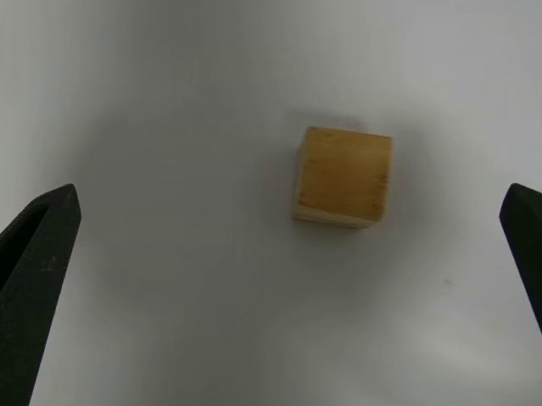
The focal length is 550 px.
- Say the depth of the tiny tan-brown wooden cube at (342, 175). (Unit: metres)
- It's about 0.174 m away.
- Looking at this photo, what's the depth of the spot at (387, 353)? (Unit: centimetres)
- Approximately 19.5 cm.
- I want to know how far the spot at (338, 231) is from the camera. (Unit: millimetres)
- It's about 198 mm away.
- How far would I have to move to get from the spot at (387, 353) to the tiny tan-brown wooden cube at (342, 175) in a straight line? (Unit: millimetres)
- Somewhere around 68 mm.
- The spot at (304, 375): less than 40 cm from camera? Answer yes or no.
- yes
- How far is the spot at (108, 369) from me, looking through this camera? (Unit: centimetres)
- The camera is 17.7 cm from the spot at (108, 369).
